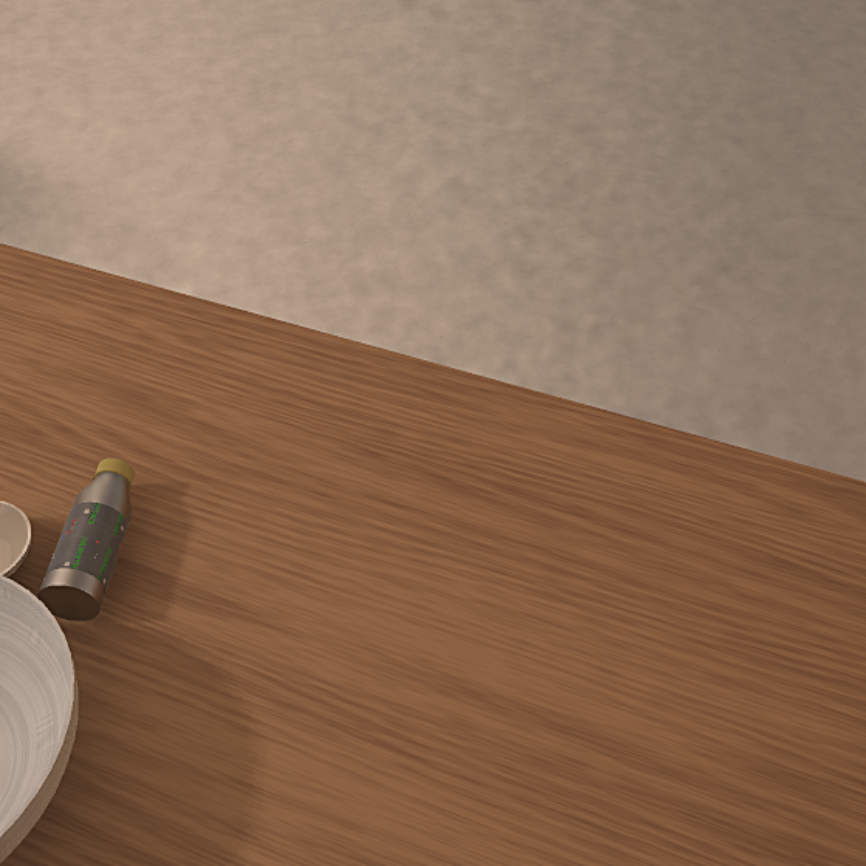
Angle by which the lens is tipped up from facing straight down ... 44°
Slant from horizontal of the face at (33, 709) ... 34°
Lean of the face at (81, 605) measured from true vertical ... 0°
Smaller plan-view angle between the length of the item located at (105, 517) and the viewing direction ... 4°
